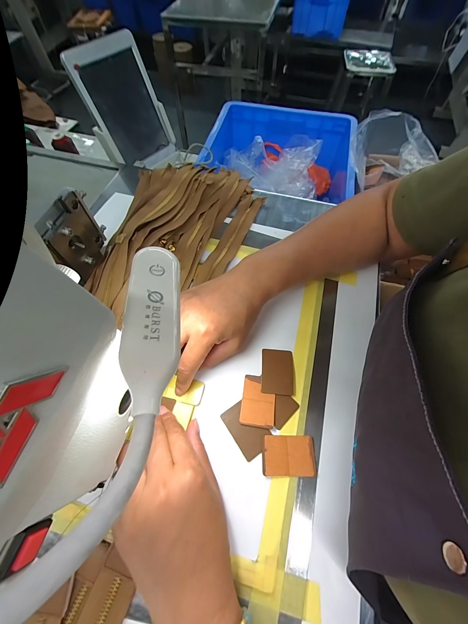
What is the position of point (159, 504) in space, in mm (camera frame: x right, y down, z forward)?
(-50, 131, 170)

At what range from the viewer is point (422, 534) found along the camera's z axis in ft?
0.47

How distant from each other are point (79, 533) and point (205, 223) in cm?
36.9

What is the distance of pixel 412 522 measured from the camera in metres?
0.15

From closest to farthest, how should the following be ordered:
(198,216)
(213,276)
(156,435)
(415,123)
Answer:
(156,435)
(213,276)
(198,216)
(415,123)

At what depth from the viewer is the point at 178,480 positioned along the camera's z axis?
0.18 metres

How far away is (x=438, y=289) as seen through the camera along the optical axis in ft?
0.68

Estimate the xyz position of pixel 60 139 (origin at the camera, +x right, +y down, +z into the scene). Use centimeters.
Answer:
(-39.5, -39.2, 57.3)

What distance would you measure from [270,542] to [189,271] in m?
0.30

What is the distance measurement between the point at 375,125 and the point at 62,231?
629mm

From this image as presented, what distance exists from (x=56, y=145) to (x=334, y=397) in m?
0.76

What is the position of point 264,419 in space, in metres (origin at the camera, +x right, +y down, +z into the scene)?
(0.032, 0.112, 0.261)

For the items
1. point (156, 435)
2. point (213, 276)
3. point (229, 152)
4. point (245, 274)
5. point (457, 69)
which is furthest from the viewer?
point (457, 69)

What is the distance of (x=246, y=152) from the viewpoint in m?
0.74

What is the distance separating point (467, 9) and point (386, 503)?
2881mm

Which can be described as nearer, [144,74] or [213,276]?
[213,276]

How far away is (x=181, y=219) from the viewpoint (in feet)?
1.22

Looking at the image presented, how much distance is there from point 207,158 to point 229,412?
56.6cm

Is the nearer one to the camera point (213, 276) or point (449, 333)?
point (449, 333)

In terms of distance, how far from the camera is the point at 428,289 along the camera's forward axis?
0.716 ft

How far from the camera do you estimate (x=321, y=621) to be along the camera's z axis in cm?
19.9

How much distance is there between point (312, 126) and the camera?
0.70 m

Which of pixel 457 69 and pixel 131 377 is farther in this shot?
pixel 457 69
